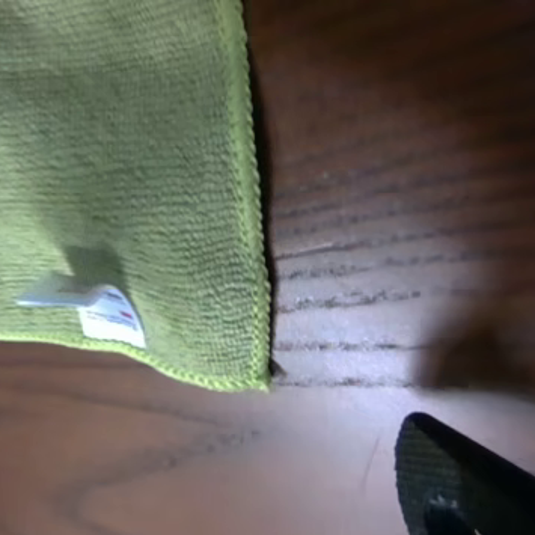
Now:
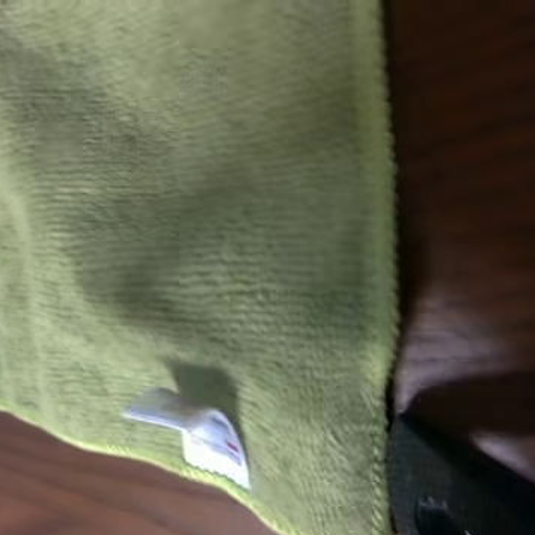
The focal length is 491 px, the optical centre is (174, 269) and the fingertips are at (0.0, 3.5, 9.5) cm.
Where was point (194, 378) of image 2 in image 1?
[84, 257]
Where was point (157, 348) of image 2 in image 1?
[46, 231]
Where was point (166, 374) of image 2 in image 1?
[58, 256]
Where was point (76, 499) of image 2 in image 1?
out of view
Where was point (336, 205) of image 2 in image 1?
[199, 79]
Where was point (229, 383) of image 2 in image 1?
[115, 260]
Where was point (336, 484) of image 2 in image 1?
[224, 337]
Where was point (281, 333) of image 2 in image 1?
[160, 204]
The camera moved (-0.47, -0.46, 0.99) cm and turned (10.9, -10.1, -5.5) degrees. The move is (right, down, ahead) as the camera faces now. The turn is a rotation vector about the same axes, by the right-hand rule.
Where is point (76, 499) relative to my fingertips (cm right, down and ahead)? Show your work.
Same point in image 1: out of view, so can't triangulate
Estimated depth ≈ 16.7 cm
Right of the camera = (x - centre x) * depth / focal length = (76 - 174) * 16.7 / 491 = -3.3 cm
Down from the camera = (y - centre y) * depth / focal length = (499 - 269) * 16.7 / 491 = 7.8 cm
From the fingertips = (right, down, depth) - fingertips = (-3.3, 7.8, 16.7) - (0.0, 3.5, 9.5) = (-3.3, 4.3, 7.2) cm
Between the fingers? no
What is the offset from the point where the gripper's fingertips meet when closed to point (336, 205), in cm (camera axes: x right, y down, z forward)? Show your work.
Same point in image 1: (199, 79)
Lens distortion: small
Corrected for the turn = (199, 79) rotated by (-10.9, 10.1, 5.5) degrees = (297, 184)
Shift in x = 297 - 336 = -39 px
Pixels from centre = 297 - 174 = 123 px
Depth = (focal length * move right - pixels from centre * move ahead) / shift = (491 * (-0.47) - 123 * 0.99) / (-39) = (-230.77 - 121.77) / (-39) = -352.54 / (-39) = 9.0 cm
Right of the camera = (x - centre x) * depth / focal length = (336 - 174) * 9.0 / 491 = 3.0 cm
Down from the camera = (y - centre y) * depth / focal length = (205 - 269) * 9.0 / 491 = -1.2 cm
From the fingertips = (right, down, depth) - fingertips = (3.0, -1.2, 9.0) - (0.0, 3.5, 9.5) = (3.0, -4.7, -0.5) cm
Between the fingers? no
